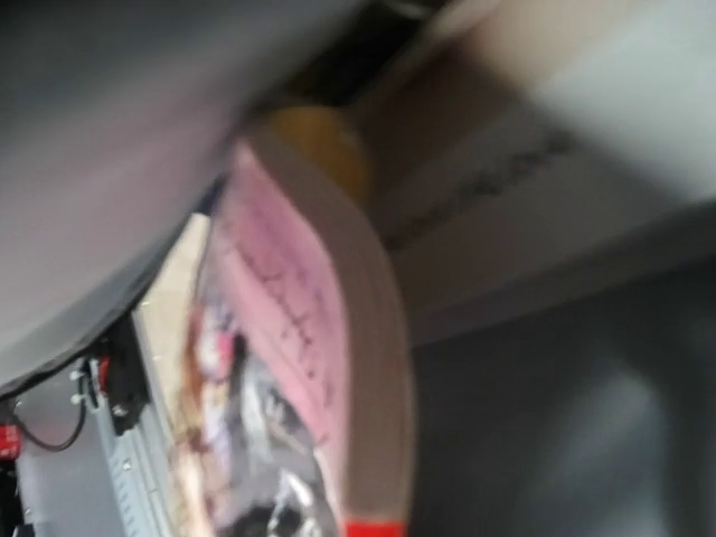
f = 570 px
So how far away from us is the spot at [660, 394] in this picture? A rough figure will do. -> approximately 15 cm
Out of the spot at [161, 519] and the spot at [52, 253], which is closer in? -> the spot at [52, 253]
Relative to the camera, is the spot at [79, 506] nearer than the spot at [667, 301]? (yes/no) -> no
Which of these two is further from the camera: the spot at [665, 357], the spot at [54, 355]? -> the spot at [54, 355]
How far is the spot at [161, 519] away from the spot at [52, 253]? A rough figure will do. -> approximately 32 cm
how far the spot at [54, 355] from the spot at [665, 357]
A rough figure will do. -> approximately 21 cm
